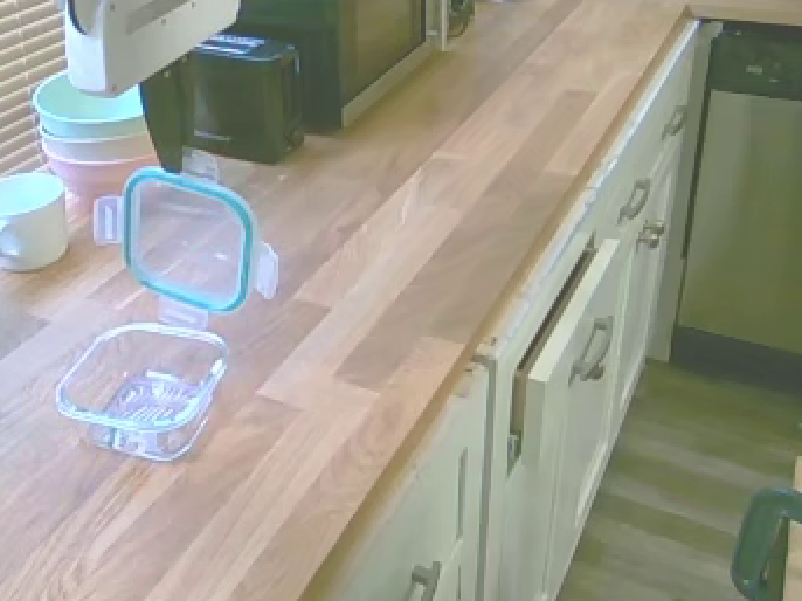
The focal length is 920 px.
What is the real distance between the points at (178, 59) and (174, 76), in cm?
1.4
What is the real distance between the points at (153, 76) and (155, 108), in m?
0.034
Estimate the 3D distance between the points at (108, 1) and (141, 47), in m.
0.052
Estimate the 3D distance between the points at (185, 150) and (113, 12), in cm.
16.7
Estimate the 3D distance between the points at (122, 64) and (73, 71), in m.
0.034
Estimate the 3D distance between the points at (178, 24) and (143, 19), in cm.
4.4
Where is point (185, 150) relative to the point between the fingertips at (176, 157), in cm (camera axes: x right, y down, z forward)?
0.8, -0.6, -0.6
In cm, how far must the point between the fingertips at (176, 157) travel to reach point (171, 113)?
5.2
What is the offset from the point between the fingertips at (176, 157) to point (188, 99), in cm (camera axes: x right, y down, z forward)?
1.2, -4.7, -2.0
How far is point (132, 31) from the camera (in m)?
0.655
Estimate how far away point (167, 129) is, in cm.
74.5
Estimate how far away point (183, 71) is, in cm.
74.0
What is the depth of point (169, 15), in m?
0.695
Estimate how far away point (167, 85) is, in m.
0.721
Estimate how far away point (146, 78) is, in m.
0.718
